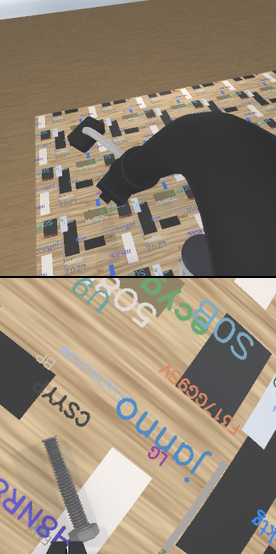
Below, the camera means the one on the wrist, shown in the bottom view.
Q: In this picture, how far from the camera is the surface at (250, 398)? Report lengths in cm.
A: 16.7 cm
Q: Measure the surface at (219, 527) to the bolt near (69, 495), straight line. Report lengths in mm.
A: 62 mm
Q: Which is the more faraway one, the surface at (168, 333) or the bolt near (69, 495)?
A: the surface at (168, 333)
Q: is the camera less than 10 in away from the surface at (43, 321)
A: yes
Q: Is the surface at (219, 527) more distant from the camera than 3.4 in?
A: yes
